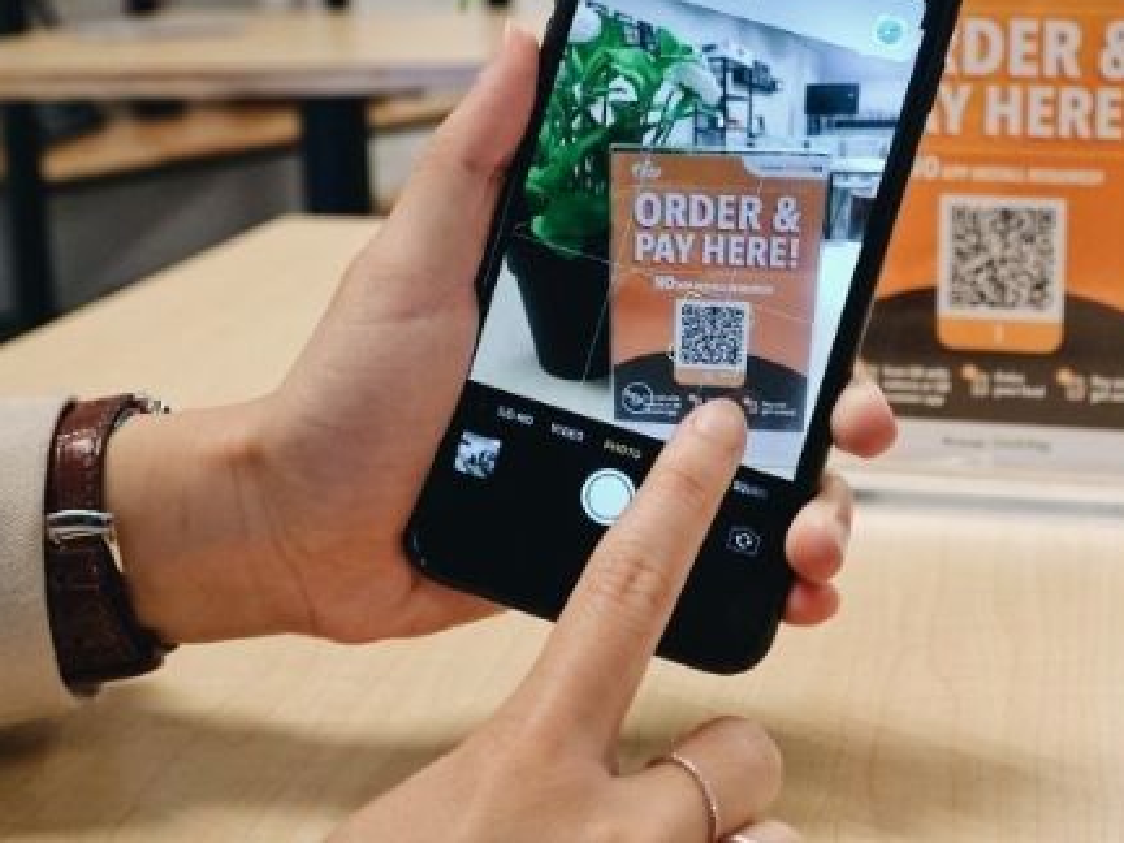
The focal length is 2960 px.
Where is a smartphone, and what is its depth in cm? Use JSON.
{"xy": [693, 217], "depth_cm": 56.0}
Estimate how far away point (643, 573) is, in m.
0.485
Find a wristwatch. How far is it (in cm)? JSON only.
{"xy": [92, 552], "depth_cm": 55.6}
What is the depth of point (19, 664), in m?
0.543
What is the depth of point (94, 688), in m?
0.557
